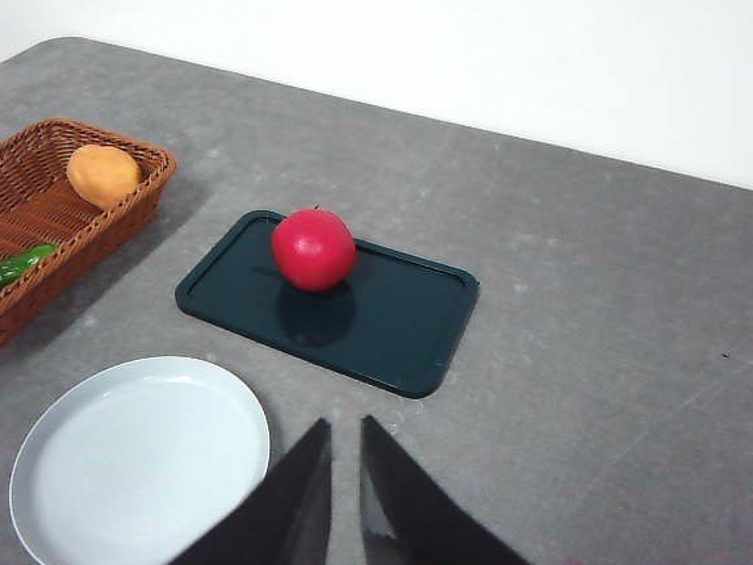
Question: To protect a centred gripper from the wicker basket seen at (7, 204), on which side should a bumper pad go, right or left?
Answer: Left.

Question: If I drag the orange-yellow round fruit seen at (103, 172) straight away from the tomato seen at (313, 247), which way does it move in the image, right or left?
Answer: Left.

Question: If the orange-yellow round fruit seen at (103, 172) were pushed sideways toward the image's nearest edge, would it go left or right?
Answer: Left.

